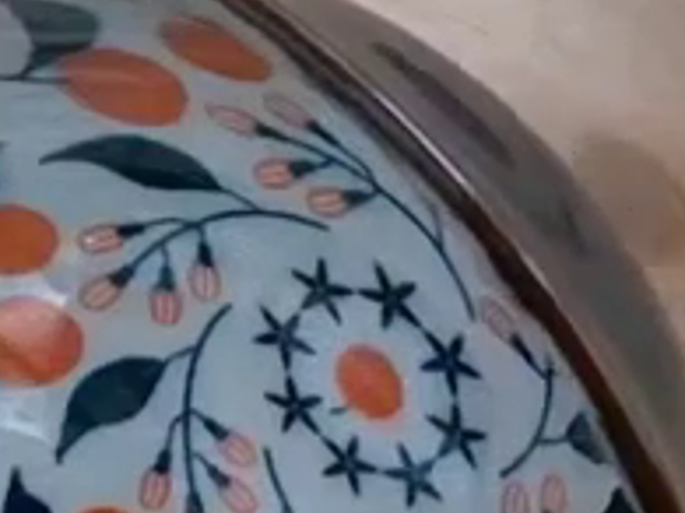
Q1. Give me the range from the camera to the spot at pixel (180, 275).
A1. 145 mm

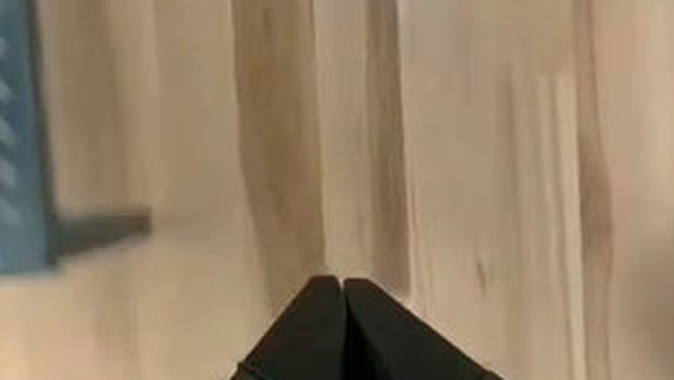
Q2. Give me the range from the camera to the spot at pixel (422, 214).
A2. 383 mm

